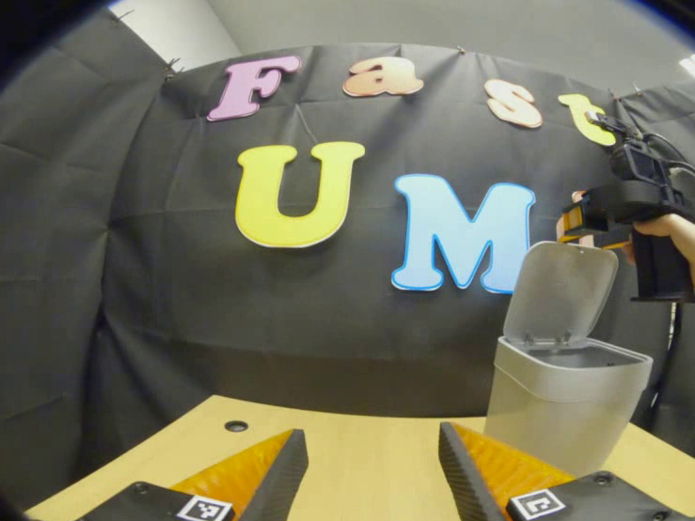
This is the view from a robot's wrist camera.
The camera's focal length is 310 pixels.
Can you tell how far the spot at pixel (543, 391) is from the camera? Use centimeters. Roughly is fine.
29cm
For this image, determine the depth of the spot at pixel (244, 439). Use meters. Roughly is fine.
0.55m
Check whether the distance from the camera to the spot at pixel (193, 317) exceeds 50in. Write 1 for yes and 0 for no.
0
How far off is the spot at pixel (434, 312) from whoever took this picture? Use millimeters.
761mm
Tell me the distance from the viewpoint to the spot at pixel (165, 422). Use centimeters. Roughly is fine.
78cm
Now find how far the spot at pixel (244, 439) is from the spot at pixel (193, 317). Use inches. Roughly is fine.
17in
